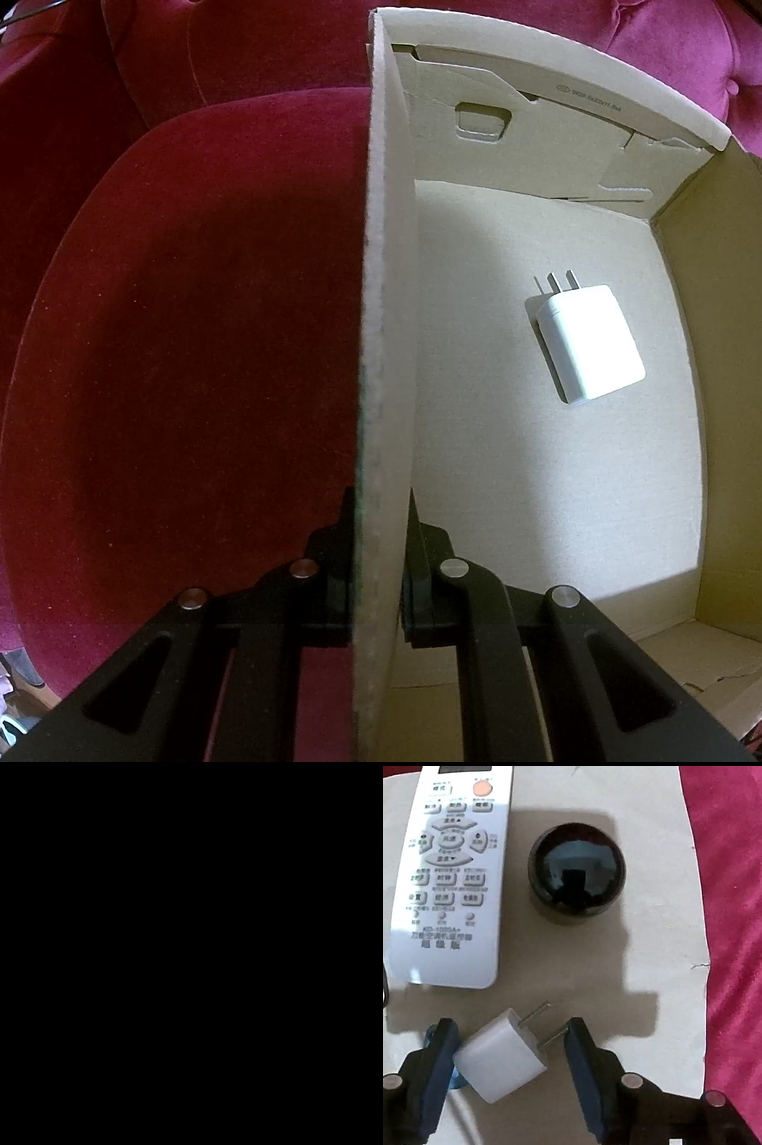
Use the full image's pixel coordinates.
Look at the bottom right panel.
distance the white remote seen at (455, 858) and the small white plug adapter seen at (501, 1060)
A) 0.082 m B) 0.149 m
A
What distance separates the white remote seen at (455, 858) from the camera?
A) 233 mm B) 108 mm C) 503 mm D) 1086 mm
B
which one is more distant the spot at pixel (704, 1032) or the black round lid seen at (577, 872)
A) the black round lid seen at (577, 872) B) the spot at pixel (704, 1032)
B
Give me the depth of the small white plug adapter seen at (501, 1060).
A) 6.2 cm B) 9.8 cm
B
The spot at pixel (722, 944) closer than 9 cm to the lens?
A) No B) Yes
A
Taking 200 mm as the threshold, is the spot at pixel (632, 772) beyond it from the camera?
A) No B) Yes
A
